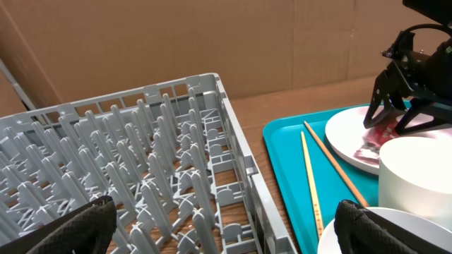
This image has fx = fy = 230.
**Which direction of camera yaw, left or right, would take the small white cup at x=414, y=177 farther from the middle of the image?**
Left

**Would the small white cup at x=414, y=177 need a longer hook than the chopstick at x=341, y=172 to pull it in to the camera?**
No

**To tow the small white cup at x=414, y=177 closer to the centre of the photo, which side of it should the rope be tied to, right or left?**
Left

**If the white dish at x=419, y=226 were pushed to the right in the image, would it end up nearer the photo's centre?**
No

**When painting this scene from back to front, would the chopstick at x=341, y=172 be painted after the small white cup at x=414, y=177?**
No

